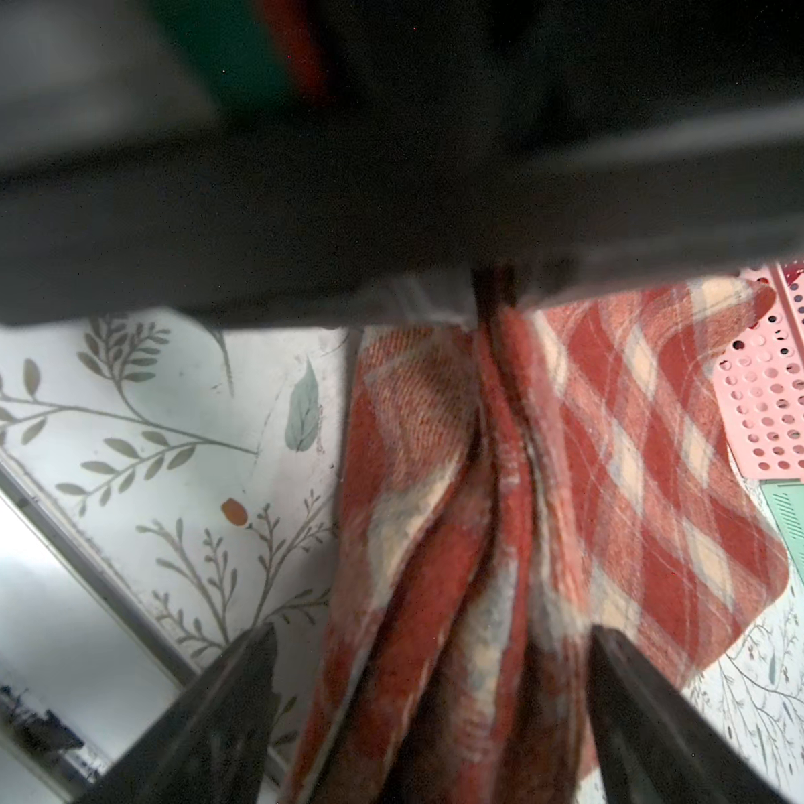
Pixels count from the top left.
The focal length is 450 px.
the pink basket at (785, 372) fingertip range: 424 mm.
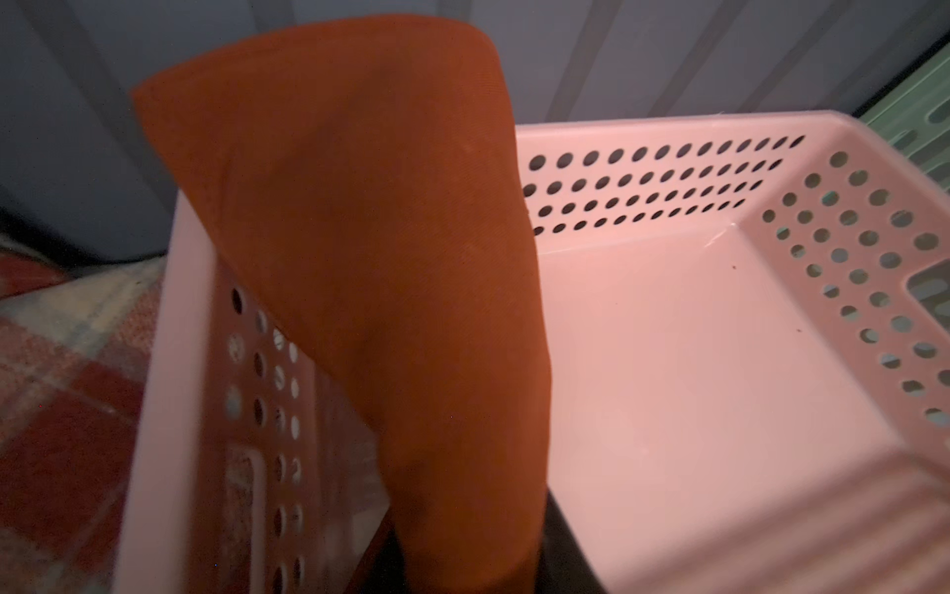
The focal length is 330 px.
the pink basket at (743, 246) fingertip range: 239 mm.
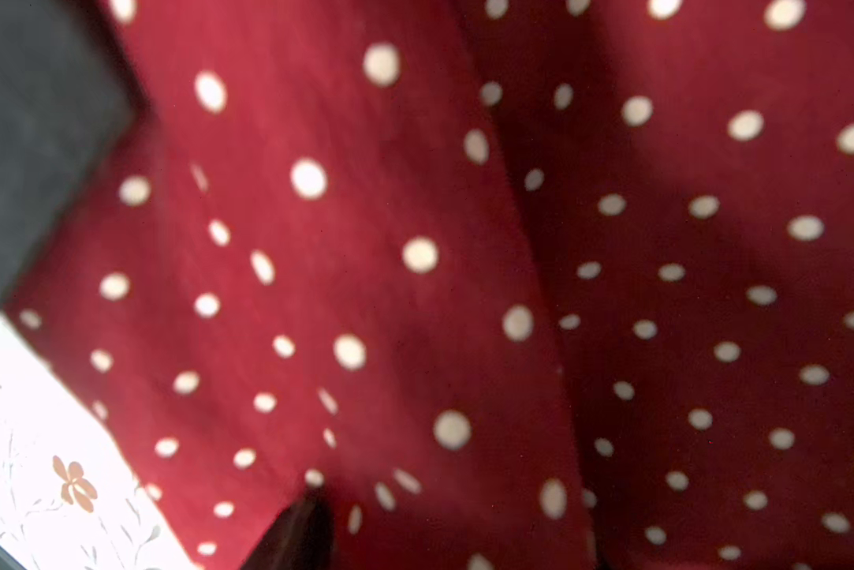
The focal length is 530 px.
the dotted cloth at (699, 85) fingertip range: 82 mm.
